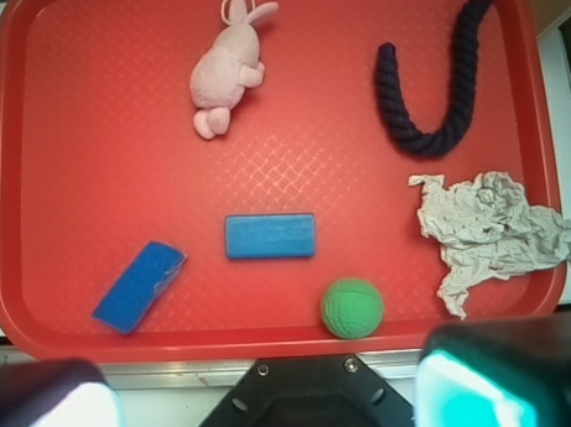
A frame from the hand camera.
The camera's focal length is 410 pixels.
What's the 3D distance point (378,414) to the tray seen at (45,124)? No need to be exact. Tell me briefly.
31 cm or so.

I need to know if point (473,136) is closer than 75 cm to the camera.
yes

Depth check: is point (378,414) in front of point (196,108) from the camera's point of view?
yes

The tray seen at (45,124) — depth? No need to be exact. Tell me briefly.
Looks like 30 cm.

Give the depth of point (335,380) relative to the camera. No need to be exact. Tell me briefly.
Roughly 26 cm from the viewpoint.

